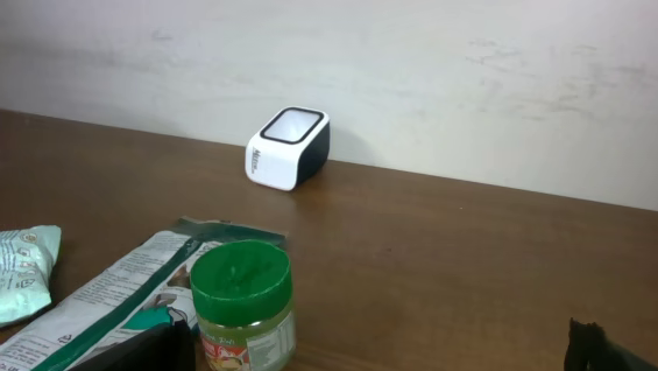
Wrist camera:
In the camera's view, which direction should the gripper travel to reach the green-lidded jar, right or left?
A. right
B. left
B
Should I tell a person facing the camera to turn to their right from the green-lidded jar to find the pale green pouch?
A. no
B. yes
B
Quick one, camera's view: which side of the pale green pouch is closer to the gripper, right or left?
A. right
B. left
A
